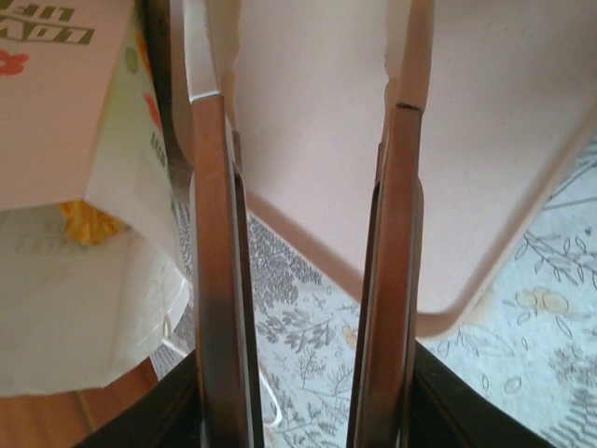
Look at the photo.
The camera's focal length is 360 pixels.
**Question:** Which way must the camera pan, right or left, for the white floral-print paper bag @ (x=56, y=93) to leave the frame without ever passing the middle?
**Answer:** right

**Question:** Turn this picture through a half turn: is the white floral-print paper bag @ (x=56, y=93) then on the right or left of it?
**Answer:** right

